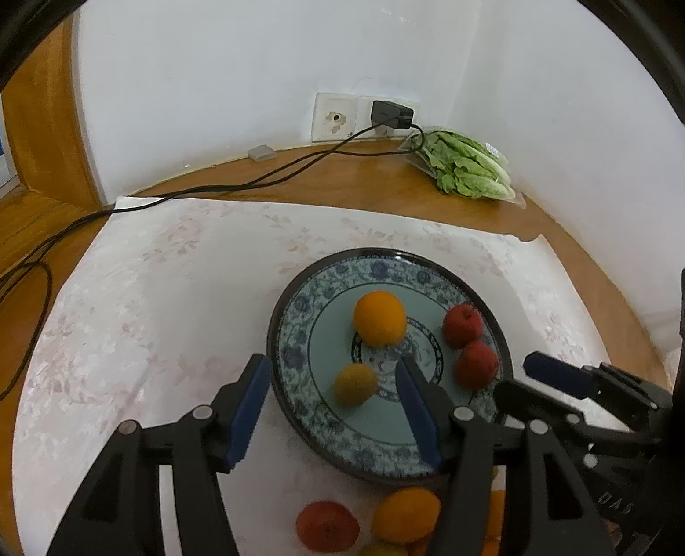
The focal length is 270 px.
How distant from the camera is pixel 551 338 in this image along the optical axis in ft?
0.71

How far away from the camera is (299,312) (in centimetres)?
17.6

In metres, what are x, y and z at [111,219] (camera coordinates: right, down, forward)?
(-0.261, -0.071, 0.219)

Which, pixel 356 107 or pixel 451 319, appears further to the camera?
pixel 356 107

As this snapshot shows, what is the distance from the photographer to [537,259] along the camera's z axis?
0.31 metres

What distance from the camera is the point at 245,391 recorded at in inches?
3.32

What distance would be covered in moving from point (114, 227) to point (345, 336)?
26.8cm

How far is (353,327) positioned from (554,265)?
325mm

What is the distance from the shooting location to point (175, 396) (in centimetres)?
12.8

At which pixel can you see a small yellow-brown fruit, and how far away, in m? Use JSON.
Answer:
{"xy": [355, 383], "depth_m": 0.136}

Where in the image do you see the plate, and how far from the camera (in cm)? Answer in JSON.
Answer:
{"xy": [298, 342], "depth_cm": 16.3}

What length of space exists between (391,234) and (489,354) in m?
0.16

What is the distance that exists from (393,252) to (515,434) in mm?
175

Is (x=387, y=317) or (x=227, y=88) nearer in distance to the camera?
(x=387, y=317)

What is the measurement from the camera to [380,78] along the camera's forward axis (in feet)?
1.28

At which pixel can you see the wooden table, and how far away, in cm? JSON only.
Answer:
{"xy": [298, 184], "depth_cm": 31.8}

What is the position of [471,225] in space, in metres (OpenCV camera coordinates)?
(0.175, -0.072, 0.334)

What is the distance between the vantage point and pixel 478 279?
0.25m

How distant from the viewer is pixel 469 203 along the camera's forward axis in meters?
0.38

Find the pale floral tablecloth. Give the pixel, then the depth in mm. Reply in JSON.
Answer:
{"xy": [166, 298], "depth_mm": 172}

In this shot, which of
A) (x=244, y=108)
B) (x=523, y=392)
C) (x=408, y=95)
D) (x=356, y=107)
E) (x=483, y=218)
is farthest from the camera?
(x=408, y=95)
